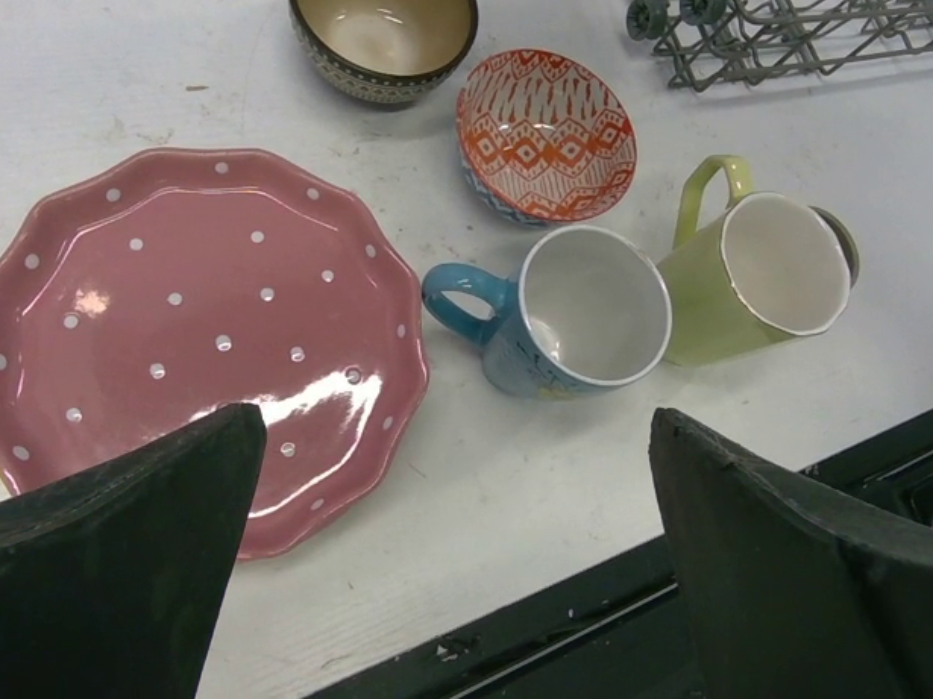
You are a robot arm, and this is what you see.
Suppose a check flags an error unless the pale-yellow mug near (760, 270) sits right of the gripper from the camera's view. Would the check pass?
yes
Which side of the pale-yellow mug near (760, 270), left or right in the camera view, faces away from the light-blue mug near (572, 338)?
right
